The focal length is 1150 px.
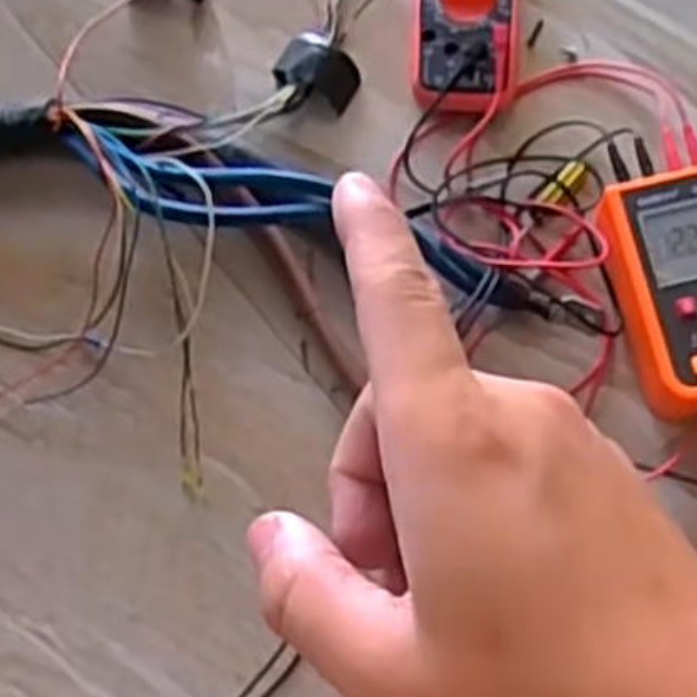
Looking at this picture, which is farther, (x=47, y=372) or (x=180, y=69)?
(x=180, y=69)

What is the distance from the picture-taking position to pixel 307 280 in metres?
0.84

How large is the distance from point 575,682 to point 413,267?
0.10 metres

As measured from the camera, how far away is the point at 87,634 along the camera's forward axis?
31.28 inches

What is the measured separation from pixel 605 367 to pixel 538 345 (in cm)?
5.2

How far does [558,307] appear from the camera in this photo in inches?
31.81

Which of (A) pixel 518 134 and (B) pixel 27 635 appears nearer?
(B) pixel 27 635

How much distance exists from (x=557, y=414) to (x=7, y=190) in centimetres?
70.5

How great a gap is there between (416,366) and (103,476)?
62.3cm

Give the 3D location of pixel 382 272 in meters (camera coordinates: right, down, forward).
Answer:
(0.008, -0.017, 0.262)

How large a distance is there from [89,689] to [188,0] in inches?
20.75

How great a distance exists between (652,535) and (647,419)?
0.59m

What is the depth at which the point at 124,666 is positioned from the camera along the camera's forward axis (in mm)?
783

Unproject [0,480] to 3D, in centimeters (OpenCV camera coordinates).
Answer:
(-24.6, 9.4, 83.5)

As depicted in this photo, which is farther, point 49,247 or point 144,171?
point 49,247

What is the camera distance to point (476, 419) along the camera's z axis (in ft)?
0.78

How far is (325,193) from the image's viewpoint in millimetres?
819

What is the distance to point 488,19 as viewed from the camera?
86.3 cm

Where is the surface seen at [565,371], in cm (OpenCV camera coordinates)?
(15.5, 1.6, 81.6)

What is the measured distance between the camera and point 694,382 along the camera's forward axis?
0.75m

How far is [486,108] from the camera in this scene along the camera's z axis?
857mm
